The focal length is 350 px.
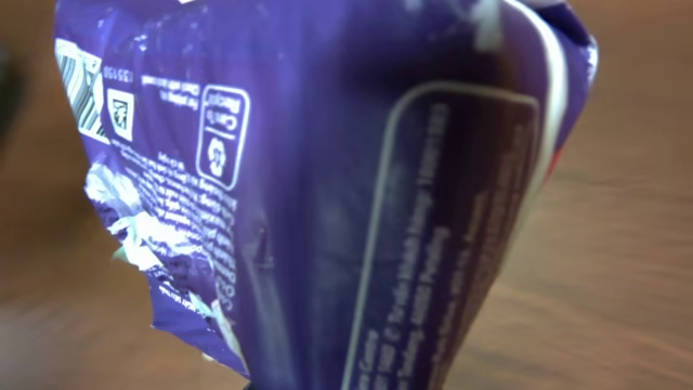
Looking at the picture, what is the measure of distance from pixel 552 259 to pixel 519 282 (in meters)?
0.036

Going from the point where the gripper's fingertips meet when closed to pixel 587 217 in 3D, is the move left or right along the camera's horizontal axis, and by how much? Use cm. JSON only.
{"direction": "right", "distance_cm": 21.9}

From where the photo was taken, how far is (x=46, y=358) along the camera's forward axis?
14.68 inches

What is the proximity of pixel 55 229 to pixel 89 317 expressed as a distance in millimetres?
118

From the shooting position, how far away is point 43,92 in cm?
46.3

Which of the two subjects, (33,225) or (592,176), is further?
(33,225)

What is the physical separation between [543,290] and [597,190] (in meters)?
0.105

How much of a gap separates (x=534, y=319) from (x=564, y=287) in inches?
1.50

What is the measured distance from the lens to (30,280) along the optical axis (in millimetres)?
399

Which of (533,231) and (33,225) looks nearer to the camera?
(533,231)

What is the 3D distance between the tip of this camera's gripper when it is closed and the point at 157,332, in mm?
341

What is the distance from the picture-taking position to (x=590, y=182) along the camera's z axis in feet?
1.044

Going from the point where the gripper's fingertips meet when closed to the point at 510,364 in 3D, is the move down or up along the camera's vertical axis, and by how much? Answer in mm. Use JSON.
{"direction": "down", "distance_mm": 110}

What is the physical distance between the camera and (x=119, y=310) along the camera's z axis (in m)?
0.371

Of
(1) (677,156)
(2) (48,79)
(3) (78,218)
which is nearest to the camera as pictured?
(1) (677,156)

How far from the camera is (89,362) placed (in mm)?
363

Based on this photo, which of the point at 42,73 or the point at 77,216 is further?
the point at 42,73

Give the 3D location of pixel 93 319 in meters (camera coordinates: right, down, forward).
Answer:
(-0.268, 0.135, 0.374)

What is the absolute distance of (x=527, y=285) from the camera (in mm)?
308

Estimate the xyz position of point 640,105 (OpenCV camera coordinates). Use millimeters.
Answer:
(279, -82, 326)

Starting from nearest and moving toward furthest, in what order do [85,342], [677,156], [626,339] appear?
1. [626,339]
2. [677,156]
3. [85,342]

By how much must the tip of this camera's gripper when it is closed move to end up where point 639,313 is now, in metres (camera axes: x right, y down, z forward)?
(0.245, 0.065, 0.193)

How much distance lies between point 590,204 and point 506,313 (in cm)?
12.5

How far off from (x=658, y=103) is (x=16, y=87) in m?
0.755

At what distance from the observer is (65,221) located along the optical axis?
0.409m

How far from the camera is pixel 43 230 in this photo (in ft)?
1.351

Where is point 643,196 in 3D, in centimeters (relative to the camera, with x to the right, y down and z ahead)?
(26.6, 0.3, 30.8)
